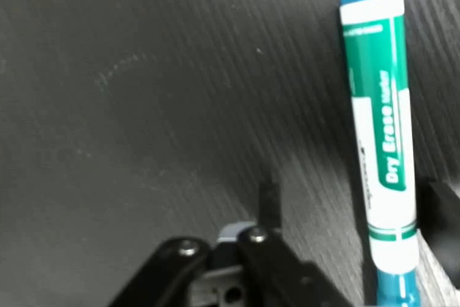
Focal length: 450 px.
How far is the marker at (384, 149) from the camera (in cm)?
14.7
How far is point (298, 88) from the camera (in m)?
0.16
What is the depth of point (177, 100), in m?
0.17
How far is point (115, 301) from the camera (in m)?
0.10
